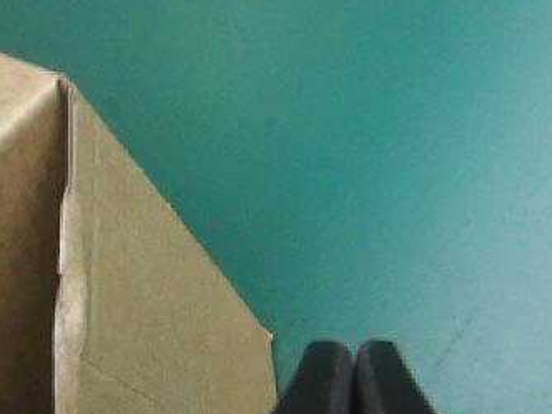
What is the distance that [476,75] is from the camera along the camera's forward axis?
34.9 centimetres

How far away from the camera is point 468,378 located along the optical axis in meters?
0.304

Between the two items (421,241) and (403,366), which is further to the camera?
(421,241)

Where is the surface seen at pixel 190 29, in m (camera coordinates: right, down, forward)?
(-0.040, -0.084, 0.392)

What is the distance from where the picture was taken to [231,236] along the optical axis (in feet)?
1.141

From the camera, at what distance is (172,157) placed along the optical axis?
368mm

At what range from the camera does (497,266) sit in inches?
12.45

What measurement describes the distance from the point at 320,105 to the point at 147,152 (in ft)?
0.263

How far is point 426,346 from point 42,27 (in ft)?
0.797

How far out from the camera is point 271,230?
13.56 inches

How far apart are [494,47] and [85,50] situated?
19.2 cm

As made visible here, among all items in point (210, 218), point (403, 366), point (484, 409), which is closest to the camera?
point (403, 366)

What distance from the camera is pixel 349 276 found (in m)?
0.329

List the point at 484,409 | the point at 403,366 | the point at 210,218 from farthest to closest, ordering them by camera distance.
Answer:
1. the point at 210,218
2. the point at 484,409
3. the point at 403,366

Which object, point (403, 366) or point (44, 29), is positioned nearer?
point (403, 366)

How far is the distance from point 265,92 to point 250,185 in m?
0.045

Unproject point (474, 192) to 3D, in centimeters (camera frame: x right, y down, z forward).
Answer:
(8.1, -0.6, 33.0)

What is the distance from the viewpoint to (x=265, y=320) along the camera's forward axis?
1.085 ft

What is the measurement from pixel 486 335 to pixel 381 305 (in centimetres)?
4.2

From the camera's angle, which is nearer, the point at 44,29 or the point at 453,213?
the point at 453,213

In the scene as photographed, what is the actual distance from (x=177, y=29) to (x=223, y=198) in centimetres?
9.3

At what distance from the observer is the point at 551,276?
12.20 inches

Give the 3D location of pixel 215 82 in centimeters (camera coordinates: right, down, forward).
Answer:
(-2.8, -5.7, 37.8)
